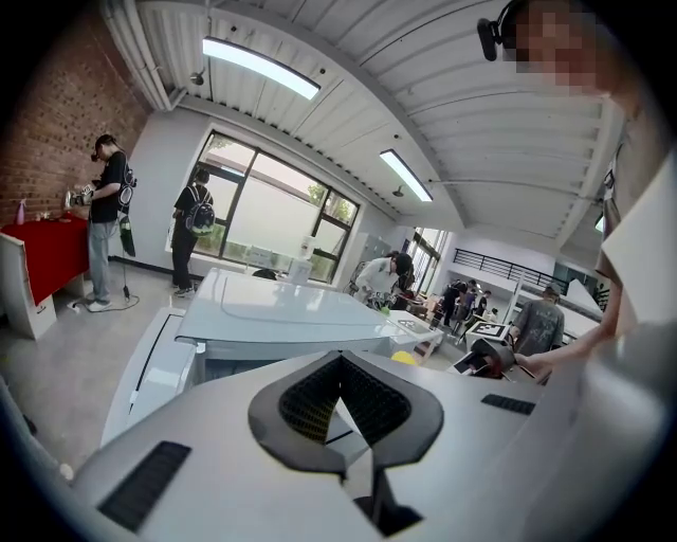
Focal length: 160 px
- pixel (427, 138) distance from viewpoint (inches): 58.2
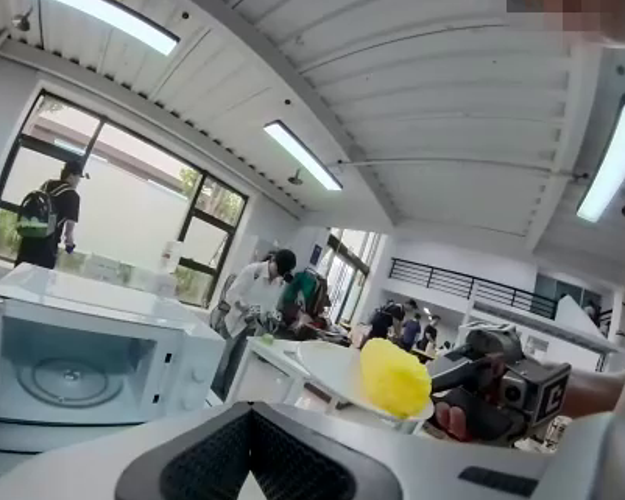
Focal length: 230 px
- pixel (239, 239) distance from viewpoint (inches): 160.6
